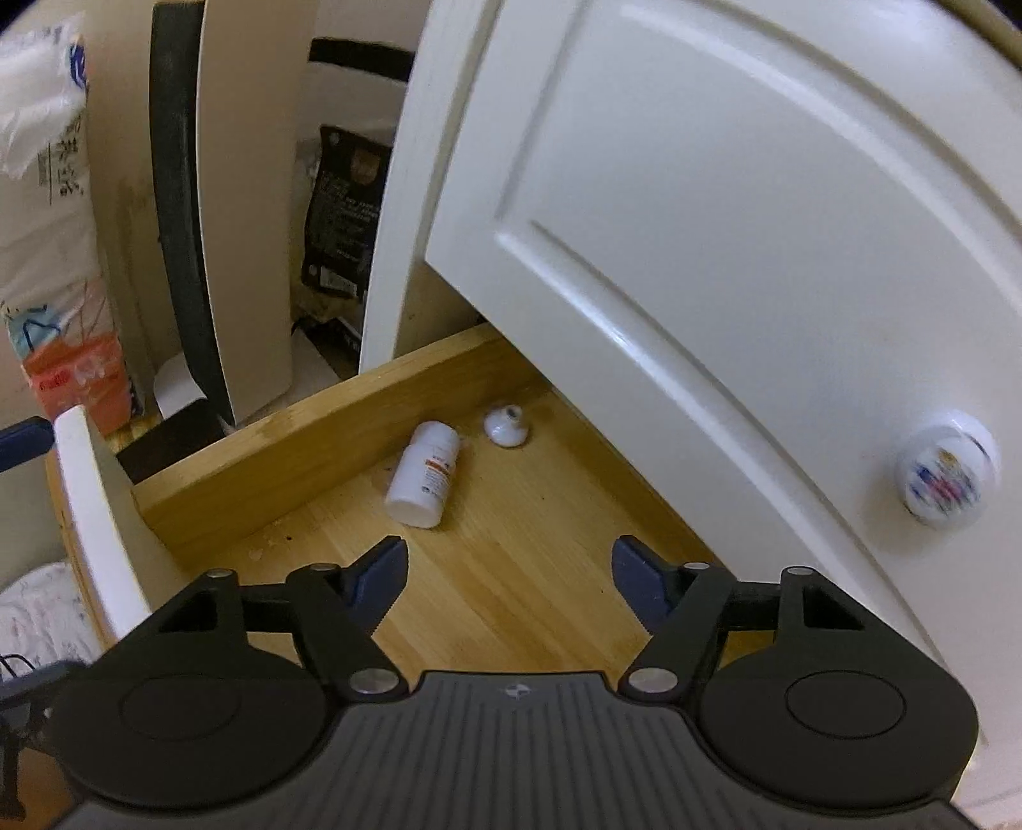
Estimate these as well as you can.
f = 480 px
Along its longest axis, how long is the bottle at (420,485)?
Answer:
about 6.2 centimetres
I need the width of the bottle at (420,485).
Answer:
about 3.0 centimetres
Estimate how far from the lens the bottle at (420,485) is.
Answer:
about 24.8 centimetres
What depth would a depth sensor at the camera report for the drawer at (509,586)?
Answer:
about 26.3 centimetres
